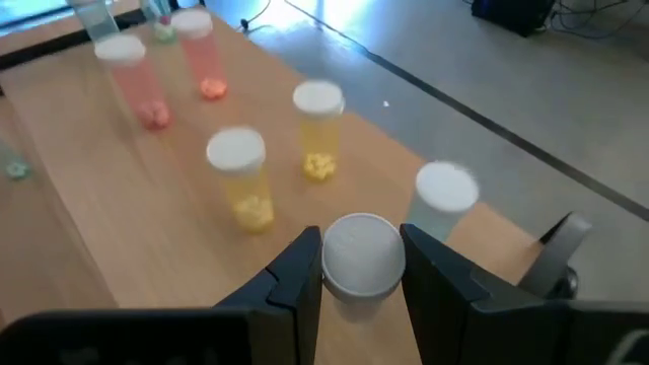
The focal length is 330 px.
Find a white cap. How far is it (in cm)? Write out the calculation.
Pixel: (447, 186)
Edge pixels: (416, 187), (478, 187)
Size in pixels = 478 - 416 = 62 px
True size ≈ 2.7 cm
Depth = focal length * true size / size in pixels = 330 * 2.7 / 62 = 14.4 cm
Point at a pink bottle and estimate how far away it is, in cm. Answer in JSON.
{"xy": [120, 50], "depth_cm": 19.9}
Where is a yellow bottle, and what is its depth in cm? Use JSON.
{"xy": [235, 146], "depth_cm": 15.2}
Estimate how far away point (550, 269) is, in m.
0.15
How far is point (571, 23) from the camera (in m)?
2.43
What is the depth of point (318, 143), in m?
0.20
